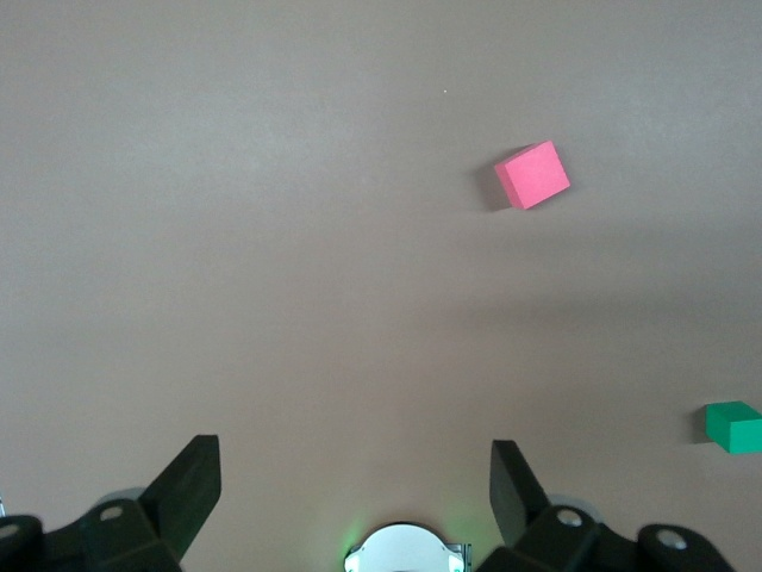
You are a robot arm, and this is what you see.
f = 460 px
I need the width of the pink cube. [m] Round it.
0.07

